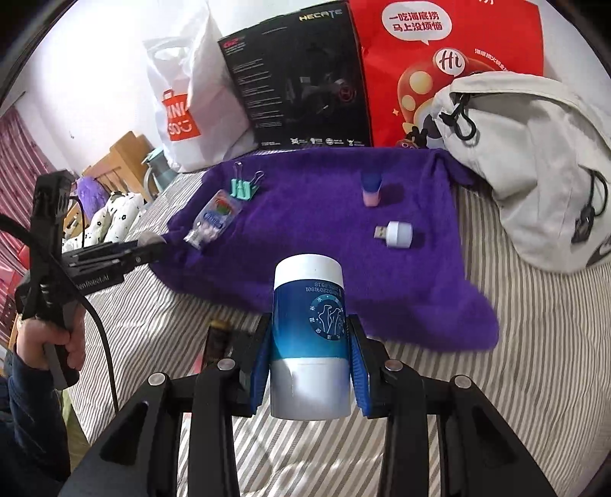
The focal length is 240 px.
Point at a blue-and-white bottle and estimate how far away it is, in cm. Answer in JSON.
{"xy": [310, 325], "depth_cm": 9.2}
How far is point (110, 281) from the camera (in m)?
0.134
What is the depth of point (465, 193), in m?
0.236
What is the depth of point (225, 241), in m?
0.275
